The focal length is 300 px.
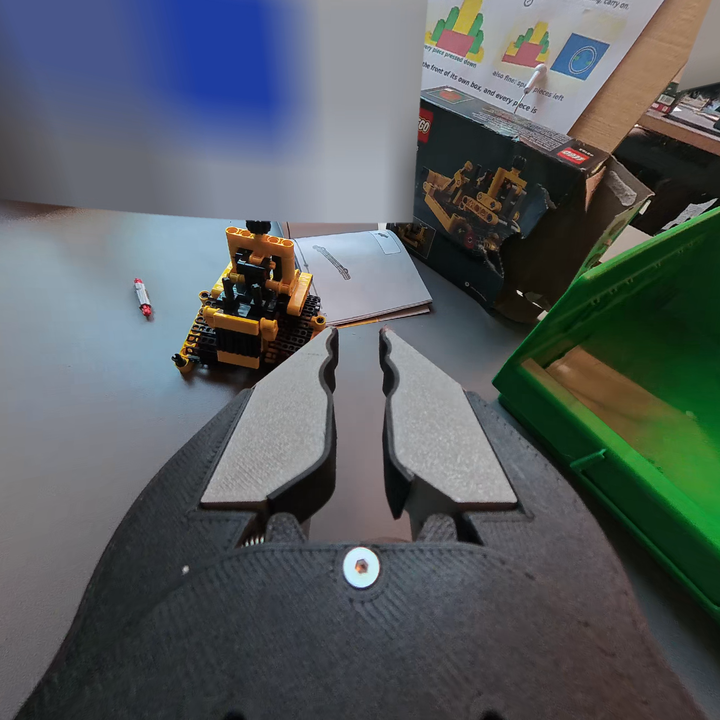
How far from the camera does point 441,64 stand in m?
0.29

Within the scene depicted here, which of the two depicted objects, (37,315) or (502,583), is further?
(37,315)

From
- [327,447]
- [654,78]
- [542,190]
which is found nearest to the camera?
[327,447]

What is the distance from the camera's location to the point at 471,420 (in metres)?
0.08

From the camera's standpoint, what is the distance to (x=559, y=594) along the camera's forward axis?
4.7 centimetres

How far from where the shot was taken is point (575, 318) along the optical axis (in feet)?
0.62

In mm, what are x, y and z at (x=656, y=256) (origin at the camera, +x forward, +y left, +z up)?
(206, -203, 71)

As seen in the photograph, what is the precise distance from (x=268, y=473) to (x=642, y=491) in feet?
0.57

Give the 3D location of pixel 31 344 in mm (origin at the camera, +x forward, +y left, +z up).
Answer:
(189, 206, 10)

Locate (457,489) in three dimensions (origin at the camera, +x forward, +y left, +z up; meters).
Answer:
(0.066, -0.021, -0.028)

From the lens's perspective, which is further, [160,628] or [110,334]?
[110,334]

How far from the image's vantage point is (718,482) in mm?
205

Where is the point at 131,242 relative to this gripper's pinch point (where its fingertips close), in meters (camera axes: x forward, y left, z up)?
(0.106, 0.195, 0.087)

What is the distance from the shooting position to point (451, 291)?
11.34 inches

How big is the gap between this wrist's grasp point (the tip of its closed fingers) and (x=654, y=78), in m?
0.29

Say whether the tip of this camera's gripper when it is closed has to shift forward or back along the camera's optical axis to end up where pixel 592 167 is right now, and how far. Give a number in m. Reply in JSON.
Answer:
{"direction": "forward", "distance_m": 0.028}

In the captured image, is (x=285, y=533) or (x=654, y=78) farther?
(x=654, y=78)

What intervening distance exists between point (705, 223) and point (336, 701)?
1.195 ft

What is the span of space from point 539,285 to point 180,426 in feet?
0.93

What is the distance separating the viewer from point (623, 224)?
0.604ft

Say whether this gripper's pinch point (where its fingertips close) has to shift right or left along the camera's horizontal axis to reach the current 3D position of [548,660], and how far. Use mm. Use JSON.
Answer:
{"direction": "right", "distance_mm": 26}

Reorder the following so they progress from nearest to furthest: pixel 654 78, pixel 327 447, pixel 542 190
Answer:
1. pixel 327 447
2. pixel 542 190
3. pixel 654 78

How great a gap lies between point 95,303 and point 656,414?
0.42 metres

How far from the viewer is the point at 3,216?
0.829 ft

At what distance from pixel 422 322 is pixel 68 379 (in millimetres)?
242

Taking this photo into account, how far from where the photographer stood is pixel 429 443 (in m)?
0.08

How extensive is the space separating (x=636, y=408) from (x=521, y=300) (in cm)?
12.1
